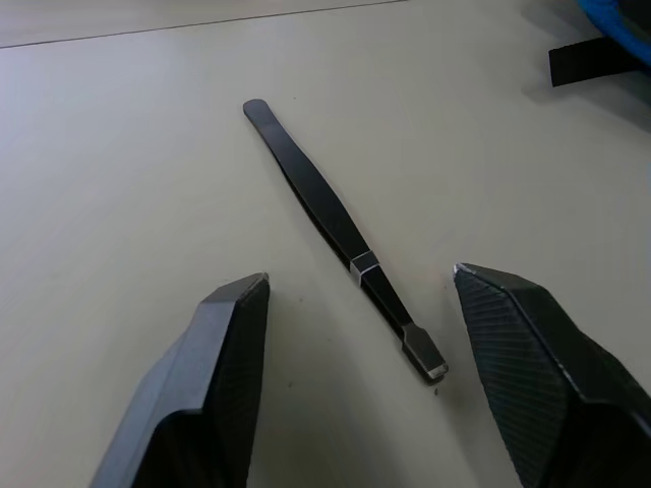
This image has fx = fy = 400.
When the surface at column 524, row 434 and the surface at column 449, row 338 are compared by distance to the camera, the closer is the surface at column 524, row 434.
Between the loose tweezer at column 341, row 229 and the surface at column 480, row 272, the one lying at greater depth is the loose tweezer at column 341, row 229.
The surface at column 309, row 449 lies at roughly 83 mm from the camera.
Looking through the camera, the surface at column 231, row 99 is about 148 mm away.
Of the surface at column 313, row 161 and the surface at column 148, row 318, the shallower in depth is the surface at column 148, row 318.
